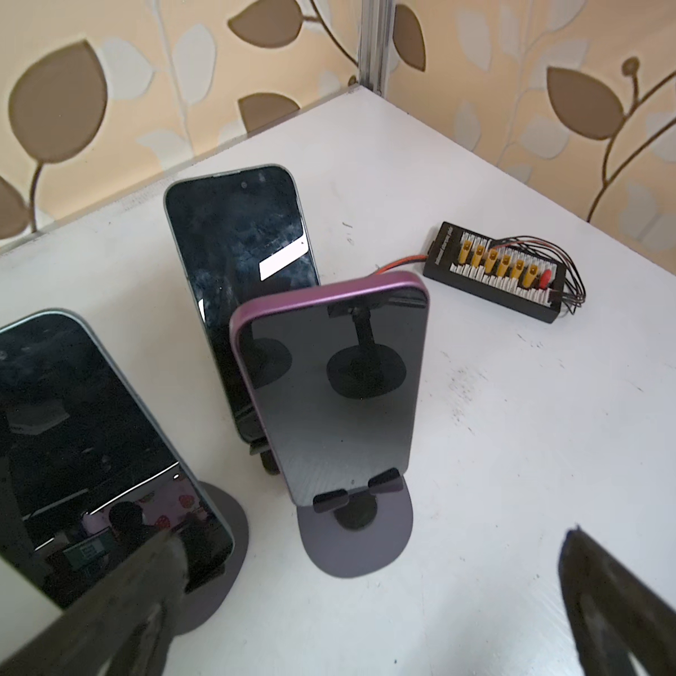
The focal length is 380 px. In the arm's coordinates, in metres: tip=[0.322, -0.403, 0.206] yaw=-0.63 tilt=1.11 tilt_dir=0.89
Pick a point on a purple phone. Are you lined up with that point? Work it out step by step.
Purple phone: pixel (338, 397)
Spot straight below the gripper: (346, 602)
Error right in the image ≈ -0.011 m
Error up in the image ≈ 0.060 m
Image right, in the arm's axes = (cos(yaw), sin(yaw)) = (cos(-0.63), sin(-0.63)) = (0.808, -0.589)
Image up, in the arm's axes = (-sin(yaw), cos(yaw)) = (0.589, 0.808)
Move = error right × image right + error up × image up = -0.011 × (0.808, -0.589) + 0.060 × (0.589, 0.808) = (0.026, 0.055) m
New position = tip + move = (0.322, -0.403) + (0.026, 0.055) = (0.348, -0.348) m
Length of the move = √(0.026² + 0.055²) = 0.061 m
Lined up (within 0.02 m)? 0.061 ≥ 0.02, so no
